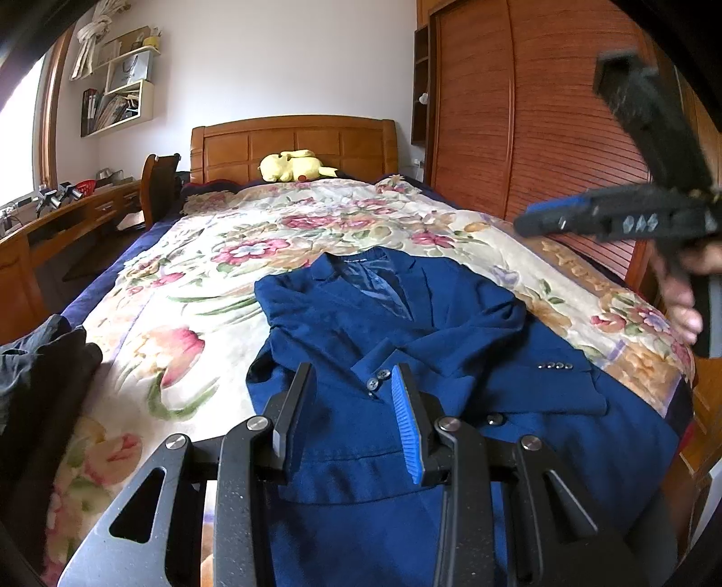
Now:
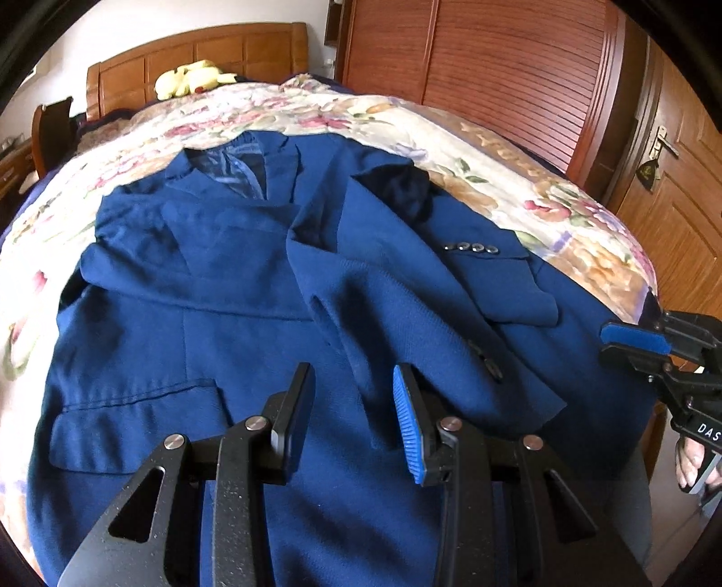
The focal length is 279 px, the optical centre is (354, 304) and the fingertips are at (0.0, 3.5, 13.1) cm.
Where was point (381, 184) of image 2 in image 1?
[491, 314]
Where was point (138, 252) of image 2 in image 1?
[328, 350]
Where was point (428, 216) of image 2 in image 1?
[525, 341]
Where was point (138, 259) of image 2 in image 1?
[330, 356]
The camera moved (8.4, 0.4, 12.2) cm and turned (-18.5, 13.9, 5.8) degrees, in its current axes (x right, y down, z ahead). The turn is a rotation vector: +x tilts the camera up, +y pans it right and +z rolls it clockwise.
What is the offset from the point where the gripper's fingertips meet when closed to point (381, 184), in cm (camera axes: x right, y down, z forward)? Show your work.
In image 1: (491, 314)
Lens distortion: too large to triangulate
Depth by eye: about 26.3 cm
Right of the camera: about 2.7 cm
Down from the camera: about -12.1 cm
Offset = (right, down, depth) - fingertips = (2.7, -12.1, 26.3) - (0.0, 3.5, 13.1) = (2.7, -15.6, 13.2) cm
Between the fingers? no
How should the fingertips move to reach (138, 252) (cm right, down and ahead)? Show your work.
In image 1: (328, 350)
Lens distortion: too large to triangulate
Depth by eye: about 19.1 cm
Right of the camera: about -19.3 cm
Down from the camera: about -4.6 cm
Offset = (right, down, depth) - fingertips = (-19.3, -4.6, 19.1) - (0.0, 3.5, 13.1) = (-19.3, -8.1, 6.0) cm
Between the fingers? no
